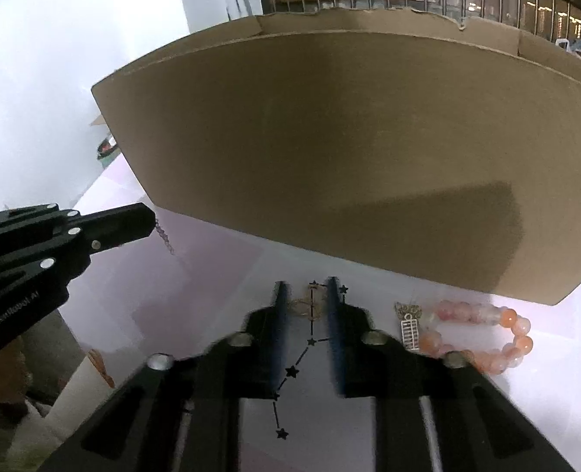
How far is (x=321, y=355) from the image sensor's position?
0.373ft

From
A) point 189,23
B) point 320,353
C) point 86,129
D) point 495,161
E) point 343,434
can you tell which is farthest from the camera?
point 86,129

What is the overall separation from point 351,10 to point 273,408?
321 mm

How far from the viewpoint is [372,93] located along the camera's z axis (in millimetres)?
63

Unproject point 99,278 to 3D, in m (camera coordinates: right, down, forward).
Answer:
(-0.152, 0.036, 0.170)

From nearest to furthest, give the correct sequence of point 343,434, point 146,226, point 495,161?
point 495,161, point 343,434, point 146,226

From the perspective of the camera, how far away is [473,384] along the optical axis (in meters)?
0.052

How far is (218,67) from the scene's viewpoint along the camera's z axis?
0.076 meters

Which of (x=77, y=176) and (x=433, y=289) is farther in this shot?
(x=77, y=176)

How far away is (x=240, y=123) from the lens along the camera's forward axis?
9.5 centimetres

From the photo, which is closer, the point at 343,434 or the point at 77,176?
the point at 343,434

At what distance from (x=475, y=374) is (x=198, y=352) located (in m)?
0.125

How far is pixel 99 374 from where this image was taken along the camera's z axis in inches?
4.89

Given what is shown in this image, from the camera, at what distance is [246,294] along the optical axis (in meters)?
0.144

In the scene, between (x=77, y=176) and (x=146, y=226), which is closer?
(x=146, y=226)

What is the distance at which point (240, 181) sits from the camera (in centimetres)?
12.6

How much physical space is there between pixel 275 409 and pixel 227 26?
31.8 centimetres

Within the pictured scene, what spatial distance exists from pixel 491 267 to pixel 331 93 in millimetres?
100

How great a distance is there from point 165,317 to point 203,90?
0.409 feet

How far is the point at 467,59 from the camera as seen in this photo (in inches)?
1.68

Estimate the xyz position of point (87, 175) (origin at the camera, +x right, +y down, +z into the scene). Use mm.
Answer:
(-1175, -326, 1178)

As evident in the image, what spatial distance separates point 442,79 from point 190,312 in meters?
0.157

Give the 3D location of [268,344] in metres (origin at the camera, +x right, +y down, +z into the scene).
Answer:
(-0.008, 0.036, 0.083)
